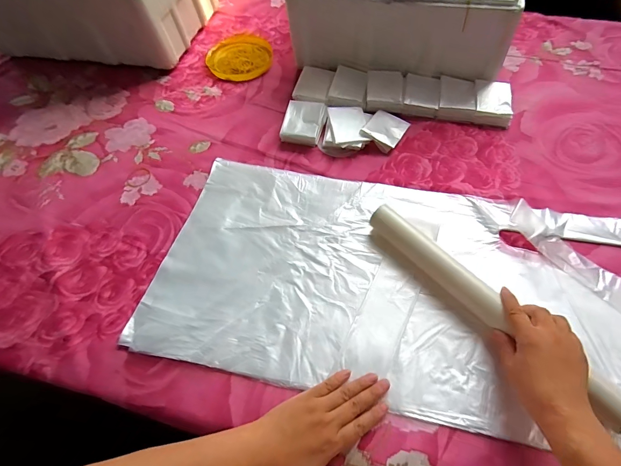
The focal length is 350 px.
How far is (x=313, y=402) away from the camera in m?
0.379

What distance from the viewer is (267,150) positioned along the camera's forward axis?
24.08 inches

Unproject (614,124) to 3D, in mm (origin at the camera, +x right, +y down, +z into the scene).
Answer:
(521, -187, 540)

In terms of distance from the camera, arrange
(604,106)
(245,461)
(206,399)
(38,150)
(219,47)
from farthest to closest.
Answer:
1. (219,47)
2. (38,150)
3. (604,106)
4. (206,399)
5. (245,461)

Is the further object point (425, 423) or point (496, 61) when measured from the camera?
point (496, 61)

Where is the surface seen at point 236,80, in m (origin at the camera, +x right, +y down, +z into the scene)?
(-0.142, -0.299, 0.711)

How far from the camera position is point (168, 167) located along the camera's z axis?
2.022 feet

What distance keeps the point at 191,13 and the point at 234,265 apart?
577 mm

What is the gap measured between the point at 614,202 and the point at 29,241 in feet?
2.841

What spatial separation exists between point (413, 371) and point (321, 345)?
0.113m

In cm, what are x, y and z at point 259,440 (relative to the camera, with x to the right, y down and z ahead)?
(-4.8, 20.4, 35.2)

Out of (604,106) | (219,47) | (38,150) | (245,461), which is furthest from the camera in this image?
(219,47)

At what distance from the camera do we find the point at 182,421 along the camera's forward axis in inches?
16.56

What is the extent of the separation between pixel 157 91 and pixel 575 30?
0.864 m

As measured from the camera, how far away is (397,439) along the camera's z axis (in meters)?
0.367

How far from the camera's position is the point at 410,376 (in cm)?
39.4

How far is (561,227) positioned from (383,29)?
430 millimetres

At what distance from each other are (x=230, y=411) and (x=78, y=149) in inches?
20.73

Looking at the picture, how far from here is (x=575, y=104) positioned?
1.885 feet

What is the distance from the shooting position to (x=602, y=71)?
60.8 centimetres

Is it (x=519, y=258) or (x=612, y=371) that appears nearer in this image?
(x=612, y=371)

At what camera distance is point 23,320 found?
50.9cm

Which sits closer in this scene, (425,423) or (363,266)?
(425,423)
